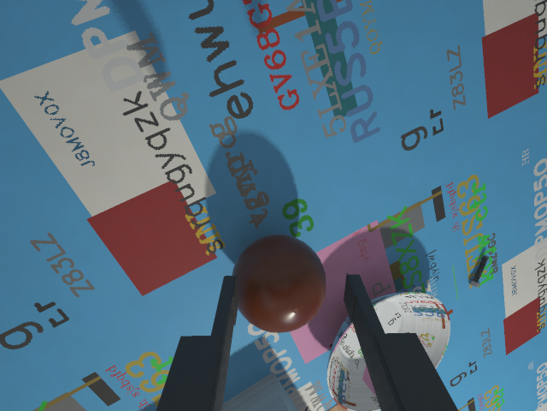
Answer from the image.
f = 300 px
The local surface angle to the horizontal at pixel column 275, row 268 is 50°.
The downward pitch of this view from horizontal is 65°.
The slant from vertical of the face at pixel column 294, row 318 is 80°.
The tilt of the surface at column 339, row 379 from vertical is 42°.
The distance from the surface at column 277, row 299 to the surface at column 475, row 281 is 0.269 meters.
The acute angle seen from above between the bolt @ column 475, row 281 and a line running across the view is 76°.
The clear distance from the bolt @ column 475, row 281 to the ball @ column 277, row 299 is 0.212 meters.
